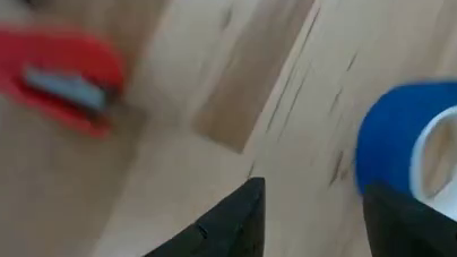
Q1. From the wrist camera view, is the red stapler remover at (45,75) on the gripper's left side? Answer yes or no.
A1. Yes.

